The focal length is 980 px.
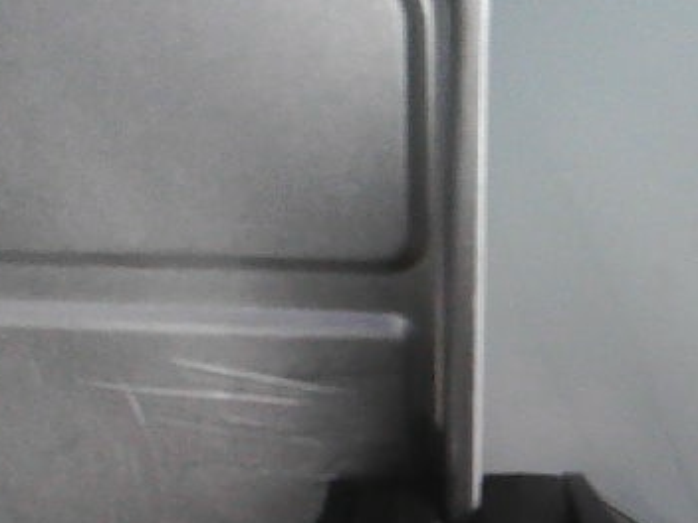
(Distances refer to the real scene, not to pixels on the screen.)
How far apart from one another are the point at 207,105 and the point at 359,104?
17 millimetres

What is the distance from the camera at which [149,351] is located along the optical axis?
0.122m

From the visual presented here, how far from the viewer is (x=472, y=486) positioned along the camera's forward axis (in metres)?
0.105

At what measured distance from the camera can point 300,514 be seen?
12.5 centimetres

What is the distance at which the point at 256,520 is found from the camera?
0.416 feet

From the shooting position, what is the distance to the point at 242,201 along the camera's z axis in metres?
0.112

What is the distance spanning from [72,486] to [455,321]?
0.055m

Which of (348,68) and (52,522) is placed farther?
(52,522)

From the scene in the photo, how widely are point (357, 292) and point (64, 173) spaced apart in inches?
1.40

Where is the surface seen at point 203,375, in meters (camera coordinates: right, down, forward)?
(-0.018, 0.014, 0.121)

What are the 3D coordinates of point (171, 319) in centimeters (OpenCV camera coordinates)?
(-2.1, 0.7, 12.0)

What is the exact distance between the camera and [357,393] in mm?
117

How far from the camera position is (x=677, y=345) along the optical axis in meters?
0.906

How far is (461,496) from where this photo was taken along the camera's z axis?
0.104 meters

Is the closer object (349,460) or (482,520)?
(482,520)

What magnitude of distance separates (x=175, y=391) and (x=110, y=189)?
2.6 centimetres

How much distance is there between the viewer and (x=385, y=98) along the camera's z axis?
10.6cm

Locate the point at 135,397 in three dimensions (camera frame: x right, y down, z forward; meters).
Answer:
(-0.026, 0.017, 0.122)

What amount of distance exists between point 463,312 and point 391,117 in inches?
0.90

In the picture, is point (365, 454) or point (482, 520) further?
point (365, 454)

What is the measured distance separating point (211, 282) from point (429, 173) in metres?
0.030
